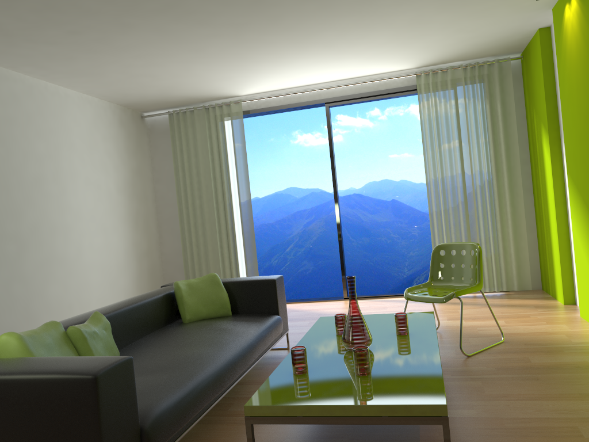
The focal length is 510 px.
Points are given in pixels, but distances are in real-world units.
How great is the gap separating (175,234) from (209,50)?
2912 mm

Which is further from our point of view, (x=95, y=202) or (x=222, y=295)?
(x=95, y=202)

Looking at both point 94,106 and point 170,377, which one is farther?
point 94,106

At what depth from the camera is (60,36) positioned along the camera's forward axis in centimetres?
389

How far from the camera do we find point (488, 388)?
2.94m

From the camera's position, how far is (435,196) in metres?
5.83

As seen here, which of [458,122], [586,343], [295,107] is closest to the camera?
[586,343]

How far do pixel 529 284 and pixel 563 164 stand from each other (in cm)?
149

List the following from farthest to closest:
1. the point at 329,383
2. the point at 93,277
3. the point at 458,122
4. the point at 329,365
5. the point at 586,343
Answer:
the point at 458,122 → the point at 93,277 → the point at 586,343 → the point at 329,365 → the point at 329,383

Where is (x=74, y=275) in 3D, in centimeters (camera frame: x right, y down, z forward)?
(-220, 54, 511)

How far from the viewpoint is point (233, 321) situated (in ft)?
12.2

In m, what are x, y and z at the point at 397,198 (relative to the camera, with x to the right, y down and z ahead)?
(2.46, -0.53, 12.15)

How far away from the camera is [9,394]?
6.11 feet

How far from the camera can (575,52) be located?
385 cm

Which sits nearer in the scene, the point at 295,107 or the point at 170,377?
the point at 170,377

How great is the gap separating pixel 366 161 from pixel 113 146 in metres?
7.41

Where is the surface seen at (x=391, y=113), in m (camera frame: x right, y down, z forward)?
(2.30, -2.56, 12.11)

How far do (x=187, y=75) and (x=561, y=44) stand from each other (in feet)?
11.3

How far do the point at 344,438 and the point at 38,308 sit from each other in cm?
333

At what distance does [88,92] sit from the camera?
18.1ft

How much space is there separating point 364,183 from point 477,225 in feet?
21.9

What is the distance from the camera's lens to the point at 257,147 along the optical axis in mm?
12319

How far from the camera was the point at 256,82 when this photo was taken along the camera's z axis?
5.74 metres
